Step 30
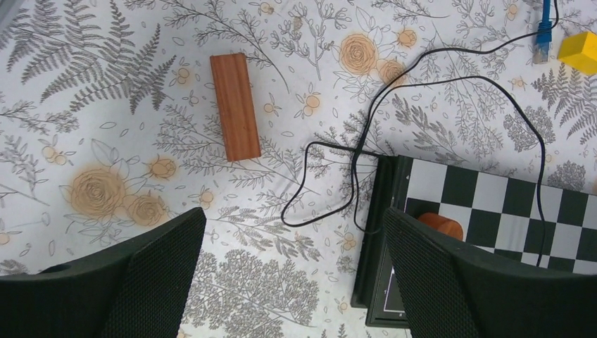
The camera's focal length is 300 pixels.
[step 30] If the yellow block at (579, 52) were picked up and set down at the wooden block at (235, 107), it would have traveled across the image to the left.
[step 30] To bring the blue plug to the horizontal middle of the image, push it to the left.
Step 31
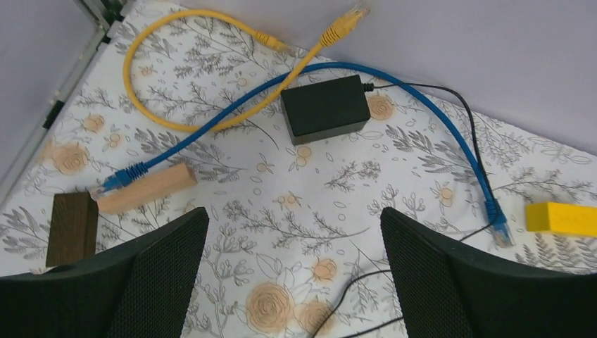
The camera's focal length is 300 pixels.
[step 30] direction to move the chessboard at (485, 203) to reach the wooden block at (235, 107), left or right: left
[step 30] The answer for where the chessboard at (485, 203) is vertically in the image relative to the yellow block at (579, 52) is down.
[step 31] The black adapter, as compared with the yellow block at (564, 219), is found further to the left in the image.
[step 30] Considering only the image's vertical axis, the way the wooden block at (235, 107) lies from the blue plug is down.
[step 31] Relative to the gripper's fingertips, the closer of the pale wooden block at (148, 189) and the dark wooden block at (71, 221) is the pale wooden block.
